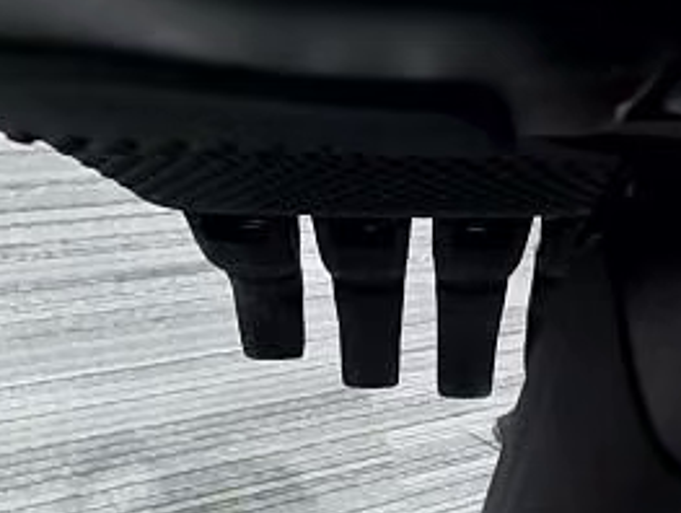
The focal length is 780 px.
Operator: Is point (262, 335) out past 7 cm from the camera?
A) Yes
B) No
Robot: A) Yes
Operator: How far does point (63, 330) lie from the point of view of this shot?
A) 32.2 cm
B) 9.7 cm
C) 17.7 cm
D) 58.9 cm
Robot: D) 58.9 cm
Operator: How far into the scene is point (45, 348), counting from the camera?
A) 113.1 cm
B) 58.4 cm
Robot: B) 58.4 cm
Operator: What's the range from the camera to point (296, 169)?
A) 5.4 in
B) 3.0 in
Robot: B) 3.0 in
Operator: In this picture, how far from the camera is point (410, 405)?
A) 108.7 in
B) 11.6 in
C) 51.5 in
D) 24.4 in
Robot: D) 24.4 in
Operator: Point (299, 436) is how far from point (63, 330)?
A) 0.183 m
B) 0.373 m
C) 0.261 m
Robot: A) 0.183 m
